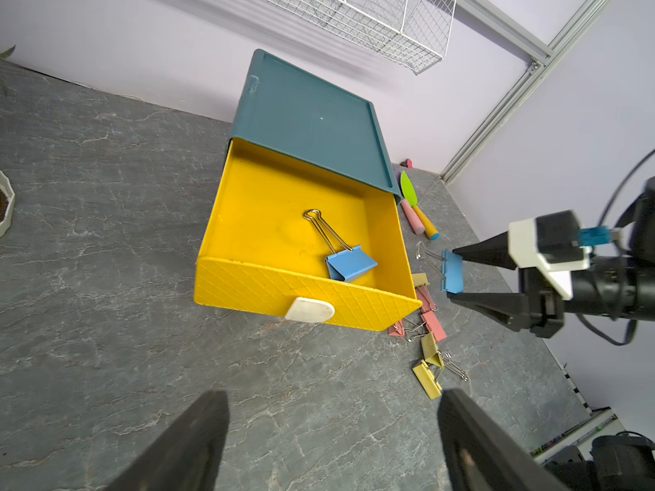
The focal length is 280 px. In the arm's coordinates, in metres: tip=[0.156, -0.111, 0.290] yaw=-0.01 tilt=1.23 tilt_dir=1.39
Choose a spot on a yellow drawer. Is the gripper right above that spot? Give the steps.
Yellow drawer: pixel (263, 253)
Going straight down, the gripper lands at: (211, 475)
Error right in the image ≈ -0.014 m (as if seen from straight overhead; perspective puts the point's pixel right of the landing spot)
Error up in the image ≈ 0.144 m
Image right, in the arm's axes = (cos(yaw), sin(yaw)) = (cos(-0.01), sin(-0.01)) = (1.000, -0.010)
Image up, in the arm's axes = (-sin(yaw), cos(yaw)) = (0.010, 1.000)
Move = error right × image right + error up × image up = -0.014 × (1.000, -0.010) + 0.144 × (0.010, 1.000) = (-0.013, 0.144) m
Goal = tip + move = (0.156, -0.111) + (-0.013, 0.144) = (0.143, 0.033) m
Length of the move = √((-0.013)² + 0.144²) = 0.145 m
Lined up (within 0.02 m)? 0.145 ≥ 0.02, so no
